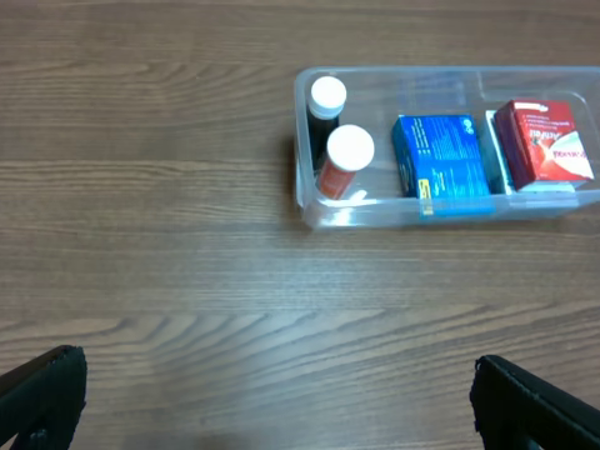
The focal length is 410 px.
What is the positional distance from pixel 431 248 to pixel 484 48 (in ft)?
0.925

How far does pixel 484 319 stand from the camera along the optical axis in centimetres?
41.7

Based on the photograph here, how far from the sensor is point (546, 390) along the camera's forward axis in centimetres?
7.6

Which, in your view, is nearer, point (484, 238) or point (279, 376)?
point (279, 376)

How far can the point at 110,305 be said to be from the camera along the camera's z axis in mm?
367

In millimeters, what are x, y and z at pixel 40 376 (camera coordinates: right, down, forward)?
(-50, 30, 75)

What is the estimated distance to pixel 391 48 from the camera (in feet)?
1.651

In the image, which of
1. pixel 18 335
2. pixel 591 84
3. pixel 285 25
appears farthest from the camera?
pixel 285 25

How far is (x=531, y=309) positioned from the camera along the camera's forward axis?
0.428m

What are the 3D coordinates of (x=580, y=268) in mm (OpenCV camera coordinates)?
(301, 47, 450)

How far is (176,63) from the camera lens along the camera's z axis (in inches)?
17.89

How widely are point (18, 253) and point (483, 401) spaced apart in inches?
16.25

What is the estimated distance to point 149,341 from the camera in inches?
14.29

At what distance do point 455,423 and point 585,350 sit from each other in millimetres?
160

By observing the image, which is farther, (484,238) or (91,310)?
(484,238)

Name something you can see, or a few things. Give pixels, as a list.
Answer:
- container (306, 214)

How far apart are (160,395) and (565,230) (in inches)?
17.88

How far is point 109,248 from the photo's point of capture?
0.382 m
